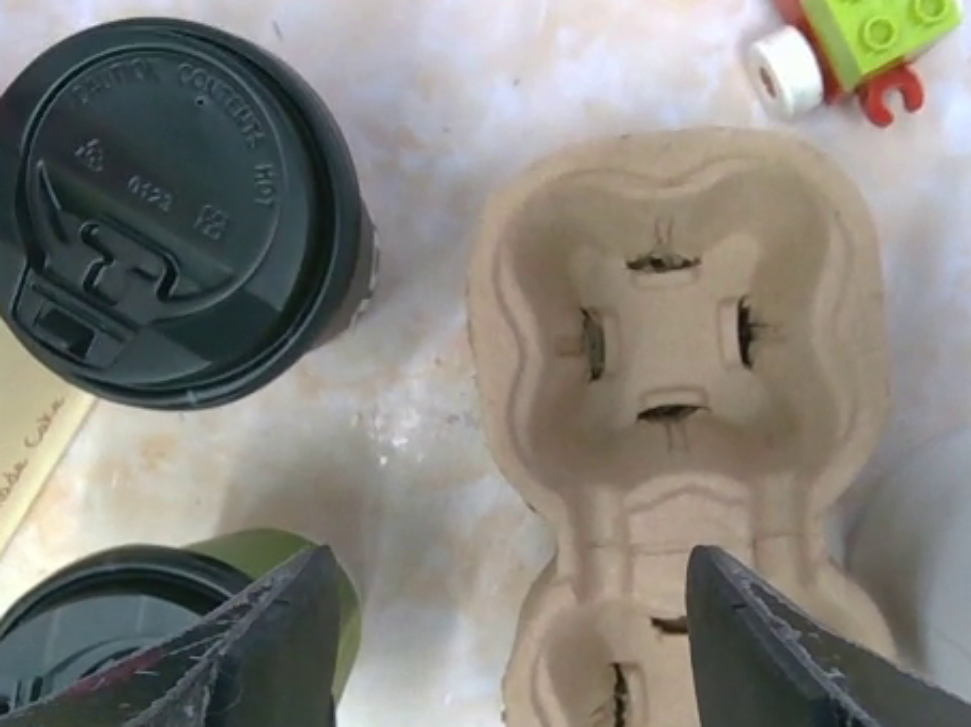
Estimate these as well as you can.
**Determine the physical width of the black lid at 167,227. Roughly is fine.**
0.09 meters

